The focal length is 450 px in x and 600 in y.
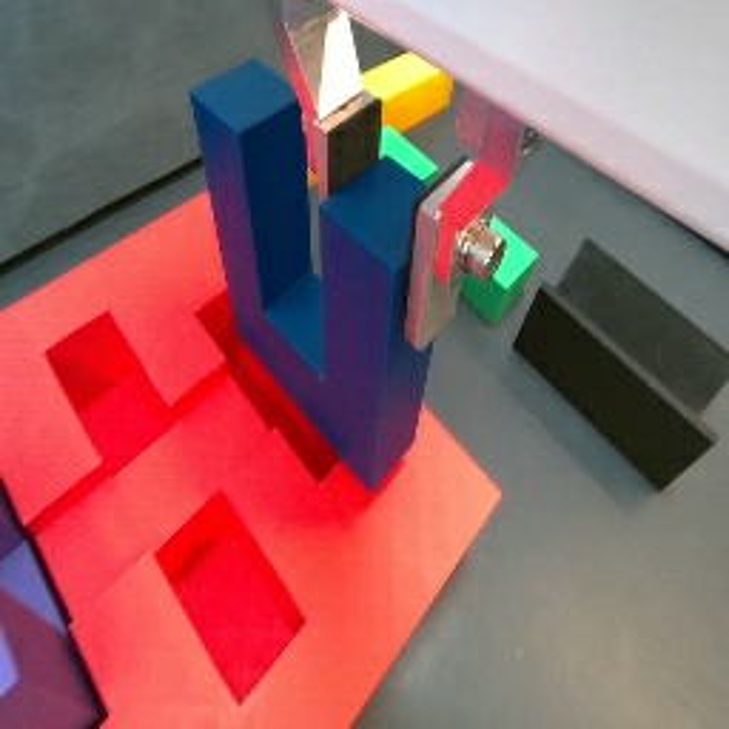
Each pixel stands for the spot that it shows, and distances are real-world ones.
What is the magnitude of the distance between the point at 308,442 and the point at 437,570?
0.097 meters

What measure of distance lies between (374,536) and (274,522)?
0.146ft

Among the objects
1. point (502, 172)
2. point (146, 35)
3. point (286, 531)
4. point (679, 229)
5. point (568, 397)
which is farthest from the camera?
point (679, 229)

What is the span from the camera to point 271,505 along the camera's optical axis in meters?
0.201

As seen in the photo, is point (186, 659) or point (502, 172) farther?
point (186, 659)

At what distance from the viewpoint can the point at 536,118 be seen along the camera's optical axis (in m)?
0.068

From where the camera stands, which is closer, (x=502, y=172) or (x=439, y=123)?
(x=502, y=172)

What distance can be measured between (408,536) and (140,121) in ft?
1.056

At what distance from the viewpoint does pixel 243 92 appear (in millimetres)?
168

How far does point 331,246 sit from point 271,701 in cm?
12.7

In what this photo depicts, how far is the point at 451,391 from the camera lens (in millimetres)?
307

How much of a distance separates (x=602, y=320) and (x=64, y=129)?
414mm

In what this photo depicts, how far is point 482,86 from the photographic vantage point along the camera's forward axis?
72 millimetres

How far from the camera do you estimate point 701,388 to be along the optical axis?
0.308 metres

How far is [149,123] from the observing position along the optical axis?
0.357 metres

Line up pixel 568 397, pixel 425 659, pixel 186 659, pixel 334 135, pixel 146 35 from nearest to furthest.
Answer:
pixel 334 135 → pixel 186 659 → pixel 425 659 → pixel 568 397 → pixel 146 35

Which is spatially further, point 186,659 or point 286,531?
point 286,531

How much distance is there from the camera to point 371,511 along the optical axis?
204mm

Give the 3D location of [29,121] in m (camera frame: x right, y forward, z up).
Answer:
(-0.229, 0.311, 0.130)

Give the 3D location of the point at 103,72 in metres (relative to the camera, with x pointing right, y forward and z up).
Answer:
(-0.191, 0.335, 0.168)

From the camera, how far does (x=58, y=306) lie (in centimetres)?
23.7

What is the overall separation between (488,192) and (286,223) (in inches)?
4.18

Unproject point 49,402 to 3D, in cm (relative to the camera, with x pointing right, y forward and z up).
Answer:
(-14.7, 21.1, -1.3)
